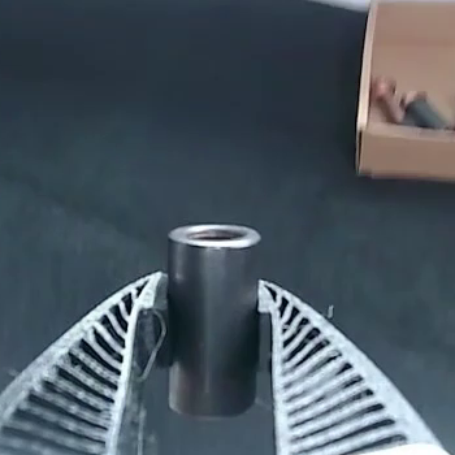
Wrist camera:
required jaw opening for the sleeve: 1.9 centimeters
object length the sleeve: 4.0 centimeters
